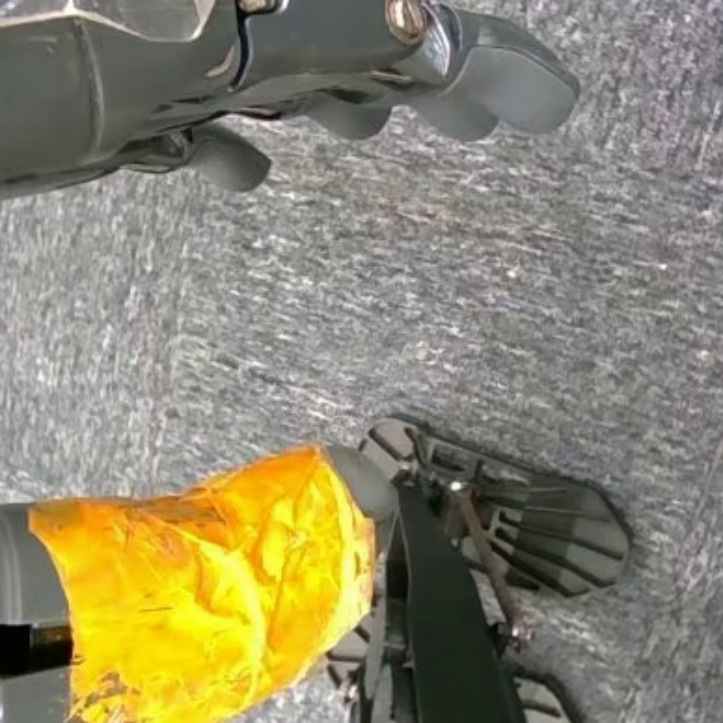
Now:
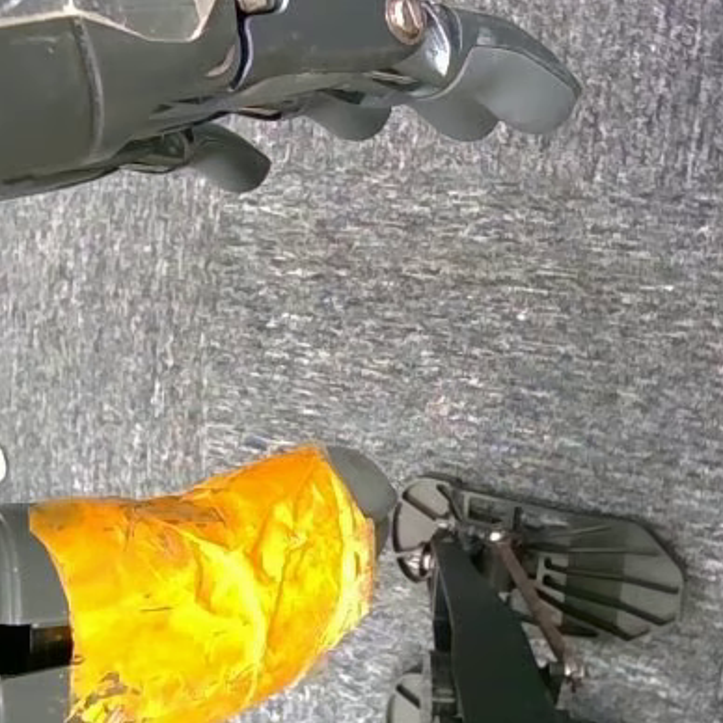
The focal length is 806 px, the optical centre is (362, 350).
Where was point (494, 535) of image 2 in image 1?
[455, 485]
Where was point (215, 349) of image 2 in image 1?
[196, 261]
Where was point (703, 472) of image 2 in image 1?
[665, 449]
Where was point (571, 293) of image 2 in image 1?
[564, 257]
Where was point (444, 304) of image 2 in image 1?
[436, 250]
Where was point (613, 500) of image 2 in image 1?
[574, 464]
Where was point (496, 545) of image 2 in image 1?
[456, 494]
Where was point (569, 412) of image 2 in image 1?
[544, 374]
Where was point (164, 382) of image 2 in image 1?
[141, 287]
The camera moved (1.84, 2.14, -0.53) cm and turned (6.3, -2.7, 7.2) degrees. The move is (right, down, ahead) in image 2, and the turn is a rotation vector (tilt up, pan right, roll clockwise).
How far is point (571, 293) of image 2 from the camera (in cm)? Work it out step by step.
Same point in image 1: (564, 257)
Lens distortion: small
Without the rotation = (564, 257) rotated by (-6.3, 2.7, -7.2) degrees = (595, 318)
Disparity in y = 318 - 293 = 25 px
Pixels from centre = 318 - 350 = -32 px
Depth = (focal length · move down - pixels from centre · move ahead) / disparity = (806 · 2.14 - (-32) · (-0.53)) / 25 = (1724.84 - 16.96) / 25 = 1707.88 / 25 = 68.3 cm
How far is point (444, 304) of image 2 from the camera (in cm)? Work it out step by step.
Same point in image 1: (436, 250)
Lens distortion: small
Without the rotation = (436, 250) rotated by (-6.3, 2.7, -7.2) degrees = (466, 328)
Disparity in y = 328 - 304 = 24 px
Pixels from centre = 328 - 350 = -22 px
Depth = (focal length · move down - pixels from centre · move ahead) / disparity = (806 · 2.14 - (-22) · (-0.53)) / 24 = (1724.84 - 11.66) / 24 = 1713.18 / 24 = 71.4 cm
